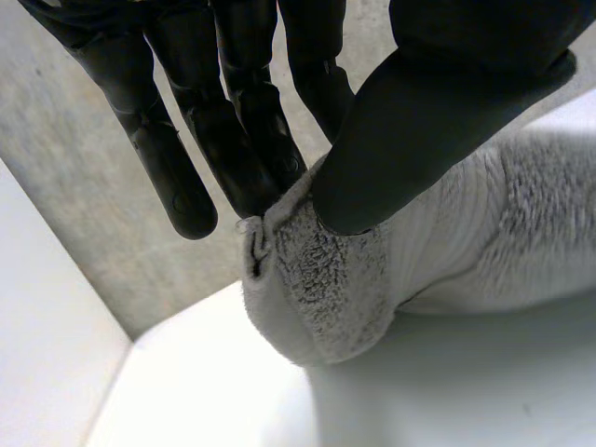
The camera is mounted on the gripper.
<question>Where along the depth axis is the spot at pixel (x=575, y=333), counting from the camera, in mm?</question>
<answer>Approx. 265 millimeters.</answer>
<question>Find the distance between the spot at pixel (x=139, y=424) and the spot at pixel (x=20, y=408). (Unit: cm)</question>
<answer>Approx. 12.9 centimeters.</answer>
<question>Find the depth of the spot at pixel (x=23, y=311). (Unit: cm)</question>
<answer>Approx. 48.4 centimeters.</answer>
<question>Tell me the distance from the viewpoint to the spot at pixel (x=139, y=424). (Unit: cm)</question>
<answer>Approx. 42.9 centimeters.</answer>
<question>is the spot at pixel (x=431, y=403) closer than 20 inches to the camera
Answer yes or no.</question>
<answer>Yes.</answer>
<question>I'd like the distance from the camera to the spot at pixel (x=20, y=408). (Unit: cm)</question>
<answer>Approx. 40.7 centimeters.</answer>
